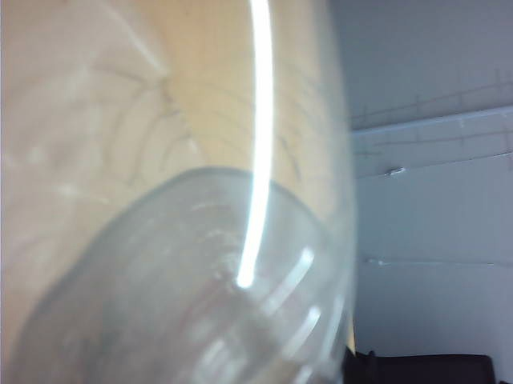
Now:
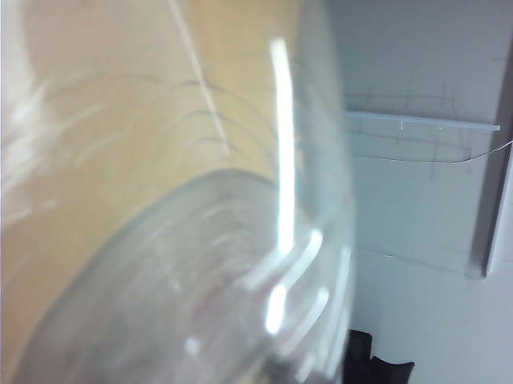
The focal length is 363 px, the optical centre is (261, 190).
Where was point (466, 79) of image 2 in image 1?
out of view
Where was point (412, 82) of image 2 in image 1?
[461, 78]
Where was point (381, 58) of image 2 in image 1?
[421, 64]
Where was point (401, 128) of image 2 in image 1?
[463, 126]
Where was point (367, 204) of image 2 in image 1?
[447, 213]
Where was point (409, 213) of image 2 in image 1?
[498, 213]
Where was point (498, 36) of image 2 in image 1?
out of view
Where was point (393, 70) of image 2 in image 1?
[438, 72]
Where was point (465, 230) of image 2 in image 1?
out of view
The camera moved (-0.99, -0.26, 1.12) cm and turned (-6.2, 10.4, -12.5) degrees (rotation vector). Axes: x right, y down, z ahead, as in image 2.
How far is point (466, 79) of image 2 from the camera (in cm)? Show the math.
Match in image 1: out of view, so can't triangulate
Depth by eye ≈ 156.7 cm
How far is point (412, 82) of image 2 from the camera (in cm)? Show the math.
Match in image 1: (461, 78)
Lens distortion: small
With the camera's turn undone = (461, 78) rotated by (6.2, -10.4, 12.5) degrees = (409, 83)
Disparity in x = 409 - 412 = -3 px, too small to triangulate
Depth by eye ≈ 163.6 cm
